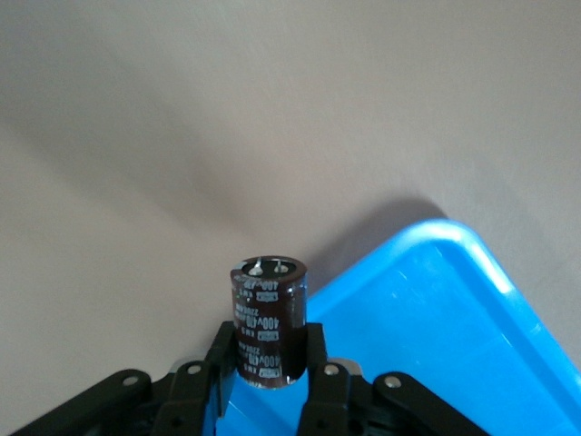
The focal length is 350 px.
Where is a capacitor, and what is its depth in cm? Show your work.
Pixel: (267, 319)
Opposite edges: (268, 256), (268, 387)
Size in pixels = 387 - 256 = 131 px
Real size ≈ 5.1 cm
Depth = focal length × real size / size in pixels = 350 × 5.1 / 131 = 13.6 cm
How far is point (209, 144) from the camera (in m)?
0.239
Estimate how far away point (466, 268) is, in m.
0.244
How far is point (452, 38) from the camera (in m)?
0.216
